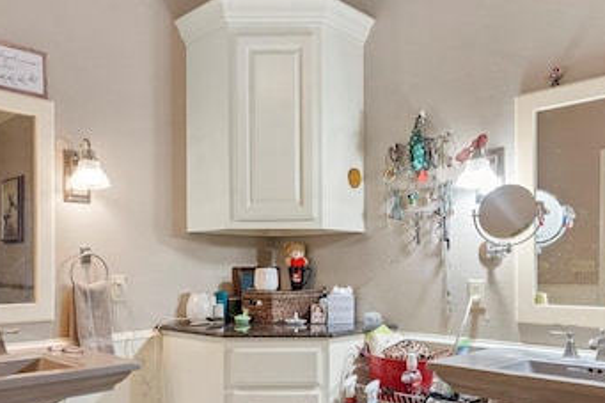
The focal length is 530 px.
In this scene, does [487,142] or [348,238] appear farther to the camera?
[348,238]

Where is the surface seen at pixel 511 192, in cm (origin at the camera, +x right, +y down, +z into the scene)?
(83, -3, 217)

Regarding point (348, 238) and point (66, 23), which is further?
point (348, 238)

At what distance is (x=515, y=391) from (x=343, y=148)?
1.40m

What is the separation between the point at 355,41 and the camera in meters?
2.74

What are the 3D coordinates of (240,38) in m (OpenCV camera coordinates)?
(-0.29, -0.74, 2.55)

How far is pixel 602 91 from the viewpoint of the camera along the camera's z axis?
2.02 meters

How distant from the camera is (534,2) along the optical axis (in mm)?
2254

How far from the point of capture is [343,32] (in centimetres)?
266

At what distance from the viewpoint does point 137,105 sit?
100 inches

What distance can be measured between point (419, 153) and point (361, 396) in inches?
43.8

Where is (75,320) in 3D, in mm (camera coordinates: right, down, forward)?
(-963, 505, 2147)

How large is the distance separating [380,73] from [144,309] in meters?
1.63

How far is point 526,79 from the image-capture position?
2.24m

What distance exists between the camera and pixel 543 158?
215 centimetres

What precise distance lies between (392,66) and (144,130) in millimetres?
1238

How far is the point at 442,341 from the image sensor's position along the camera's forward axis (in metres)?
2.32

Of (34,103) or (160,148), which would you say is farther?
(160,148)

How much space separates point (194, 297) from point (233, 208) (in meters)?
0.50

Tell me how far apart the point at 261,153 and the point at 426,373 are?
1230 millimetres

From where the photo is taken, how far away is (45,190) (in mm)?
2143
